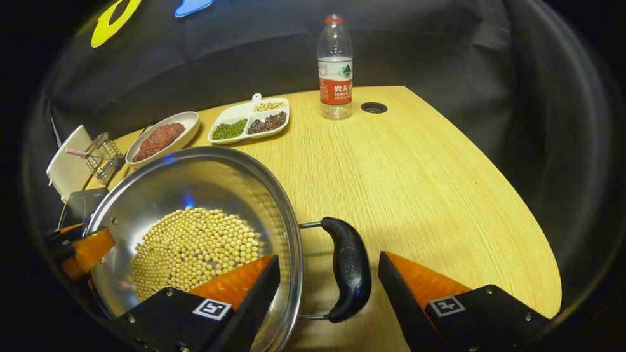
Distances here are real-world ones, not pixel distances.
Between the point at (322,162) and the point at (226,81), the distance is 367 millimeters.
The photo places the point at (399,51) at a depth of 374 millimeters.
The camera is separated from the point at (433,124) by 307 millimeters.
How much farther the point at (226,81) is than the point at (306,29) from the camera: 79 millimeters.
